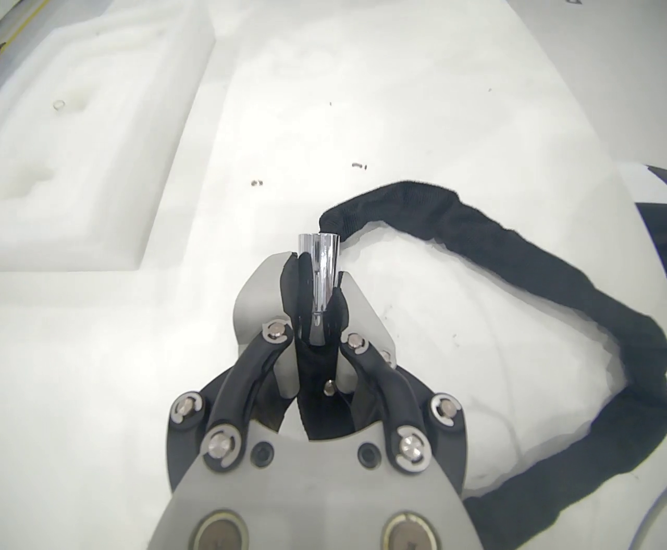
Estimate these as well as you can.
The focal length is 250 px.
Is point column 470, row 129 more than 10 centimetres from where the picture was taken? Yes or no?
yes
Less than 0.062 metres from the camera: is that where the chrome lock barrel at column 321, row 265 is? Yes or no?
no
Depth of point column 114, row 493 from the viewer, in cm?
12.5 centimetres
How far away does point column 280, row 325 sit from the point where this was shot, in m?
0.087 metres
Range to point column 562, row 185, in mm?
170 millimetres
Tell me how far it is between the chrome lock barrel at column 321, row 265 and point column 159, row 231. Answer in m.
0.143 metres
